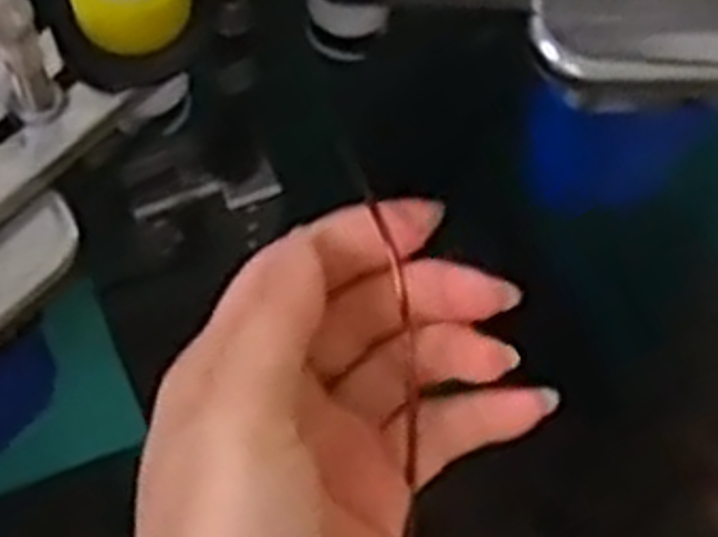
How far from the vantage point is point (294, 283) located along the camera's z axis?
35.8cm

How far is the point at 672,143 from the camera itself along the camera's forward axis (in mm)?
524

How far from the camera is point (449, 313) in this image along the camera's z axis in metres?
0.378

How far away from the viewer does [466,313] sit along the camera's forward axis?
14.88 inches

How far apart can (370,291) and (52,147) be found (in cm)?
11.0

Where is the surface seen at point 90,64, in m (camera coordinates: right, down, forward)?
(-0.080, -0.061, 0.429)

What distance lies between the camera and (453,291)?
37.9cm

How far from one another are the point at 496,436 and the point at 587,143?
0.623 feet

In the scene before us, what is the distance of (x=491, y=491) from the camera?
3.718 ft

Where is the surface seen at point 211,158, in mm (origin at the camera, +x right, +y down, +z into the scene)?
(-61, -45, 590)

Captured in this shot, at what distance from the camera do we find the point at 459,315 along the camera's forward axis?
379 mm

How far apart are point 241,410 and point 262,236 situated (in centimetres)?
28.8

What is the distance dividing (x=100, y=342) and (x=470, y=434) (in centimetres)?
28.3

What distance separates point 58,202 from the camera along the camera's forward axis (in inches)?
16.98

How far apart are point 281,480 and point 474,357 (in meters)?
0.066

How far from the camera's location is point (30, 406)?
0.521 metres

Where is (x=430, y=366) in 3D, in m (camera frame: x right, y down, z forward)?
(0.019, 0.026, 0.371)
